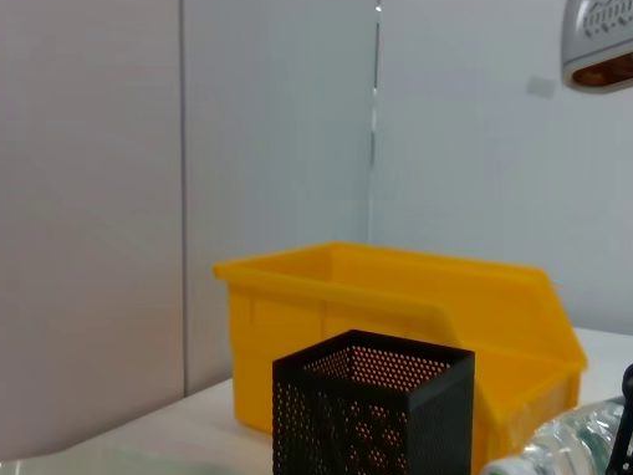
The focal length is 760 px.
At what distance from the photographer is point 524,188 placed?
2.783ft

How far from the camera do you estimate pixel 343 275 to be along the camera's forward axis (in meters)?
0.604

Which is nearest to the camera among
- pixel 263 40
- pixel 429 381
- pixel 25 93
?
pixel 429 381

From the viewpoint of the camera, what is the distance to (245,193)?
666 millimetres

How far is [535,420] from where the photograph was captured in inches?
17.62

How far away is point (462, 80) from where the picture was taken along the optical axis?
0.862 metres

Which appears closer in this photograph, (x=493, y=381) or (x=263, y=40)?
(x=493, y=381)

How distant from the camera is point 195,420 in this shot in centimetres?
55.2

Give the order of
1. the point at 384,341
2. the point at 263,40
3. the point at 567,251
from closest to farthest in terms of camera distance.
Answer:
the point at 384,341 < the point at 263,40 < the point at 567,251

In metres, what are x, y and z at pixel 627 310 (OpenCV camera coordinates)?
(0.334, 0.078, 0.818)

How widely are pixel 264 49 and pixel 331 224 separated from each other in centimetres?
22.6

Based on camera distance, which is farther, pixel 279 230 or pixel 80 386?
pixel 279 230

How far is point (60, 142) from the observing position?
0.477 meters

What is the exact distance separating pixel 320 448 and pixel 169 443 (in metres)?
0.212

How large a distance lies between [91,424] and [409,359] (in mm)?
257

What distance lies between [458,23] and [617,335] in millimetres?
380

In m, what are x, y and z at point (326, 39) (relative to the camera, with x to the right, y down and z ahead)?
(0.010, -0.201, 0.777)

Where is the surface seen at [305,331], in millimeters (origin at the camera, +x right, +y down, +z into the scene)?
(-7, 60, 481)

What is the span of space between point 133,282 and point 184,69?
0.166 metres

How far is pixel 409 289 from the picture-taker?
1.863ft

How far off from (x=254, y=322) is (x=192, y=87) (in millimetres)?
196

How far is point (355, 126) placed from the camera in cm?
86.0

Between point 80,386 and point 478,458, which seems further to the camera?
point 80,386
